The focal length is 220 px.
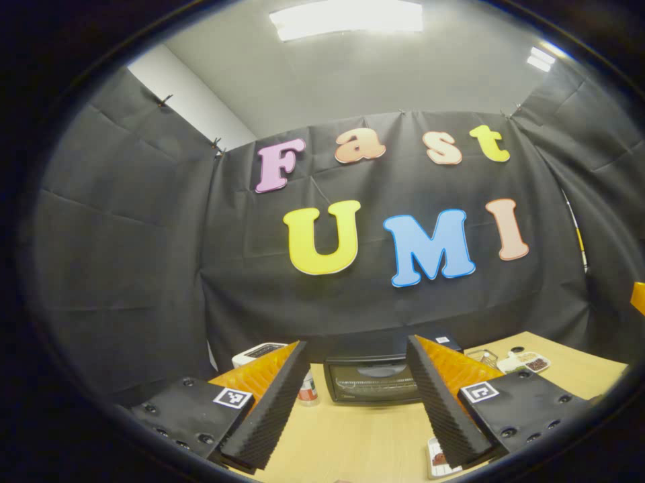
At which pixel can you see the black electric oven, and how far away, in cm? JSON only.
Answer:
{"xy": [369, 379], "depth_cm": 43.7}

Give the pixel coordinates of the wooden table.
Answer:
[349, 437]

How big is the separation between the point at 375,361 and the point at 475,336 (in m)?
0.584

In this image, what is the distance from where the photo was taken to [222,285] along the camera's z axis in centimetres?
96.2

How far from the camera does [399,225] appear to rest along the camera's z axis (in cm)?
86.9

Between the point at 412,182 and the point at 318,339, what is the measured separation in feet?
2.987

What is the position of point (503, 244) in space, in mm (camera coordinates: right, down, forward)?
(809, 11, 716)

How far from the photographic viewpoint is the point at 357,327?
0.816 meters

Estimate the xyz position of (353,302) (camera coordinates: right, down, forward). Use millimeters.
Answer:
(124, 284, 843)

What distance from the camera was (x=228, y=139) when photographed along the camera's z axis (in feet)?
6.547

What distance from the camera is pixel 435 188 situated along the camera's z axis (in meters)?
0.867

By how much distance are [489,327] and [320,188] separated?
3.543 ft

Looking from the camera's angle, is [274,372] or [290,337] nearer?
[274,372]

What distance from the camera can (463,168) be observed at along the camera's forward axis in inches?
33.49

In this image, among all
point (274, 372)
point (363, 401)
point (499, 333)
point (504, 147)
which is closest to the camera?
point (274, 372)

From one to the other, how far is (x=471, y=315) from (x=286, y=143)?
1.388m

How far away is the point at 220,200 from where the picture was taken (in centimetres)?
110.5

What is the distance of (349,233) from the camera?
90.3cm

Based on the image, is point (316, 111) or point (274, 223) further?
point (316, 111)
